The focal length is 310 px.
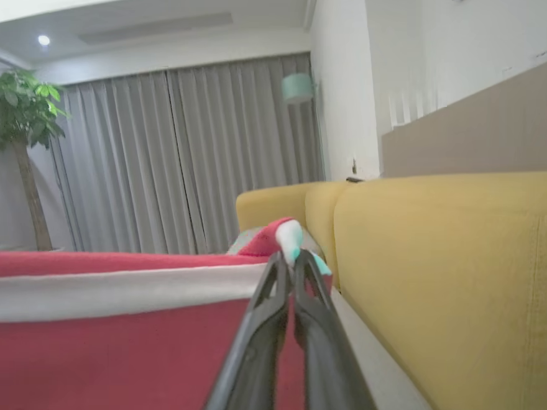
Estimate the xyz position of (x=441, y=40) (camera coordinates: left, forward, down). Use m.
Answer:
(-0.749, 1.386, -0.735)

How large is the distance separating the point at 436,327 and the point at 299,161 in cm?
309.4

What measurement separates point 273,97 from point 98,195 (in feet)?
7.27

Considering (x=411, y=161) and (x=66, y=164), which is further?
(x=66, y=164)

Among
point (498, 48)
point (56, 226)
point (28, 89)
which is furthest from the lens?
point (56, 226)

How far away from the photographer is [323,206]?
1.57 metres

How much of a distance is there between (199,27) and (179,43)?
0.28 m

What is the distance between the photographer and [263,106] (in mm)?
3461

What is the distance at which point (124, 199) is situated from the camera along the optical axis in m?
3.52

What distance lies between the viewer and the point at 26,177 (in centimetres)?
281.7

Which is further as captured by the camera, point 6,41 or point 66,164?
point 66,164

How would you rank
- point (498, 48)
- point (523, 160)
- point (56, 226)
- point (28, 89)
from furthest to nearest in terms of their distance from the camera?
point (56, 226) → point (28, 89) → point (498, 48) → point (523, 160)

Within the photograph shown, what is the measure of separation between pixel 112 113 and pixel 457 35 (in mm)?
3328

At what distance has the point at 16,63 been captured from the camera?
10.688 ft

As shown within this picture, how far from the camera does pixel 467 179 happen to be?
564mm

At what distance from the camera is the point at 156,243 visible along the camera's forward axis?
354.3 centimetres

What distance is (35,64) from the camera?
3.42 m

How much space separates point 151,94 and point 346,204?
3.03 metres

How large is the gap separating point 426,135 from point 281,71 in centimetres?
265.9

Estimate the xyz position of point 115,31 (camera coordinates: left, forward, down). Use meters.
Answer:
(1.512, 3.131, -1.653)

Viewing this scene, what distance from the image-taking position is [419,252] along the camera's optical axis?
0.53m

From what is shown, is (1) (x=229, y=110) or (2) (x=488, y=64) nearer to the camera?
(2) (x=488, y=64)

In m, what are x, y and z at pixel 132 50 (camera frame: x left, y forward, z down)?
(1.454, 3.375, -1.592)
